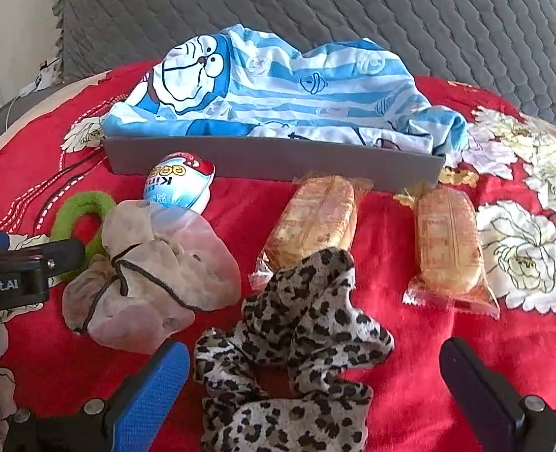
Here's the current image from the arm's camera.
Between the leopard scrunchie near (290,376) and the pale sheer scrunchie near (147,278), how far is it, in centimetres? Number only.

7.2

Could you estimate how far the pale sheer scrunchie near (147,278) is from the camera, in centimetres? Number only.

12.0

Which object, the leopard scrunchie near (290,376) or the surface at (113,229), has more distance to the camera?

surface at (113,229)

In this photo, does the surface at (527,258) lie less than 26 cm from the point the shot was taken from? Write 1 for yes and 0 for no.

1

